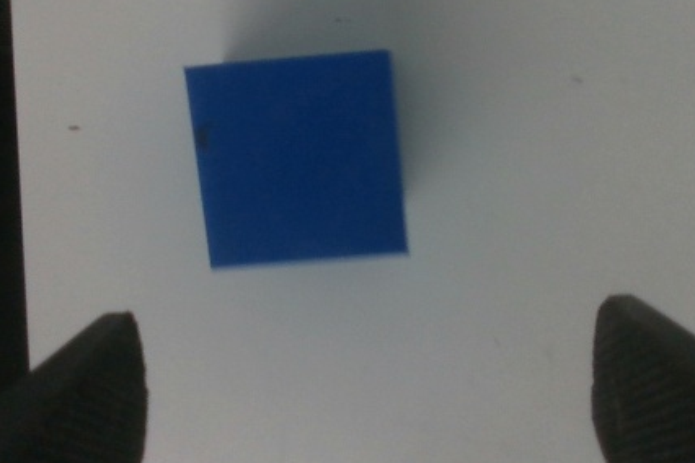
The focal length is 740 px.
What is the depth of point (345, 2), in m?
0.227
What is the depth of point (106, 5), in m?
0.229
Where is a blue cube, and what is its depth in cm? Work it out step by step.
Pixel: (299, 158)
Edge pixels: (198, 168), (399, 151)
Span in the image = sqrt((399 - 198)**2 + (168 - 151)**2) = 202 px
Physical span ~ 4.9 cm
Distance = focal length * physical span / span in the image = 740 * 4.9 / 202 = 18.0 cm
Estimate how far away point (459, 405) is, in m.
0.245
